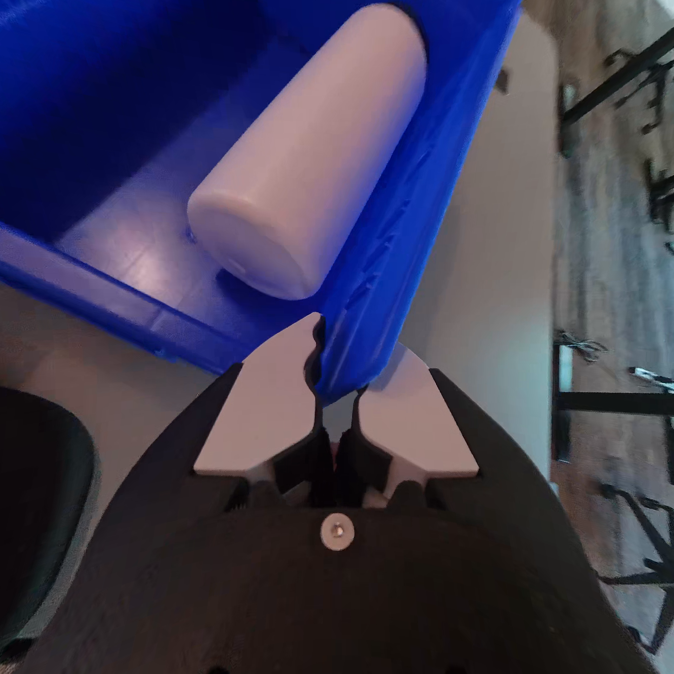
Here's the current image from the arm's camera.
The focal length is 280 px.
In this picture, how far from the camera is the surface at 608,111?
A: 1.02 meters
B: 4.34 meters
C: 2.10 meters

C

Does the gap between the lens and the surface at 622,223 exceed 5 meters?
A: No
B: Yes

A

How far is the surface at 638,597 away from the surface at 590,42?
A: 2.46 meters
B: 3.64 meters

B

Quick one: depth of the surface at 590,42?
A: 1.28 meters
B: 2.17 meters

B

